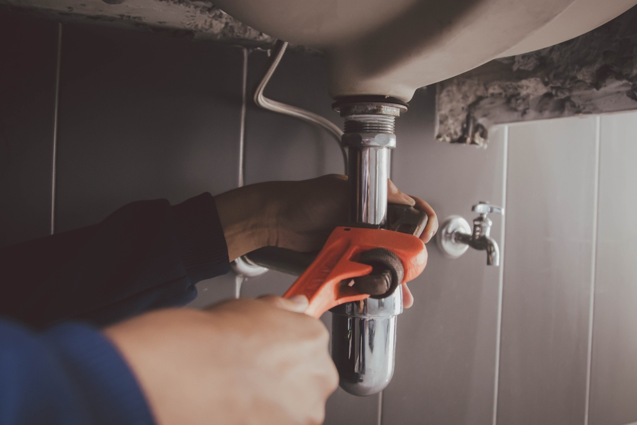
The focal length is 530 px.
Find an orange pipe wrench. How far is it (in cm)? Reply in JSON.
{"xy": [347, 267], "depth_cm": 39.5}
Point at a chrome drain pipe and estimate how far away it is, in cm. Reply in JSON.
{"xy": [368, 208], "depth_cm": 46.2}
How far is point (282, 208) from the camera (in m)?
0.57
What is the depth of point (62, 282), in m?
0.47
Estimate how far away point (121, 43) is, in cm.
57.6
